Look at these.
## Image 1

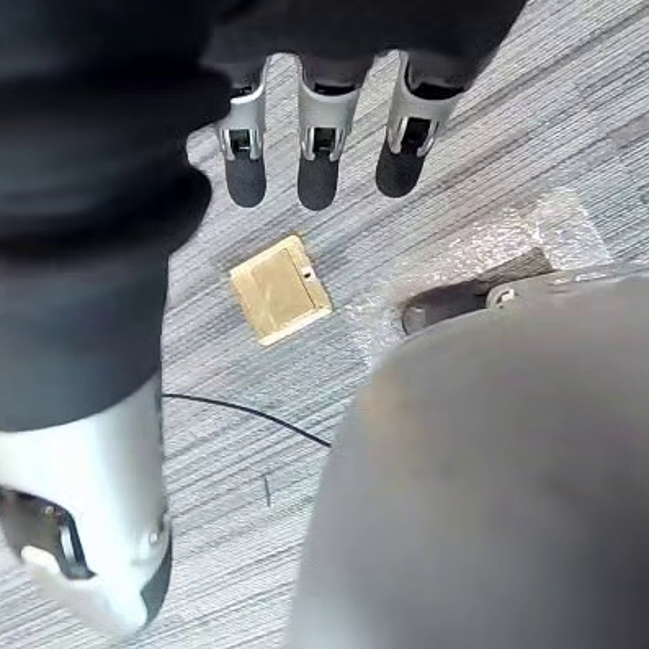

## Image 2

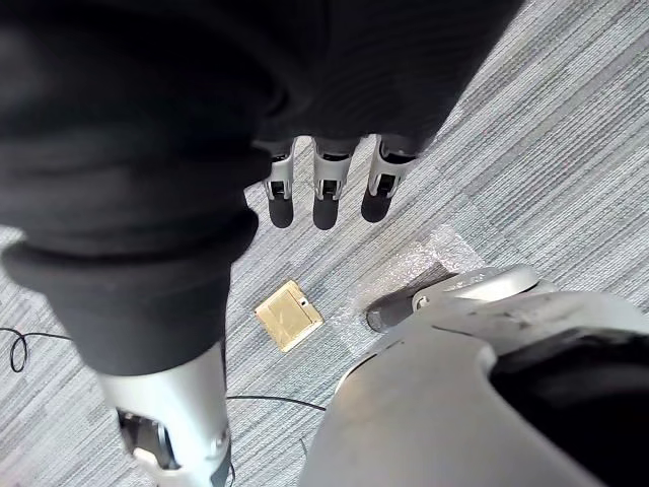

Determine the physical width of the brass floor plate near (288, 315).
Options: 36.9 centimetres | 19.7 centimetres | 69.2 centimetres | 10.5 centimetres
10.5 centimetres
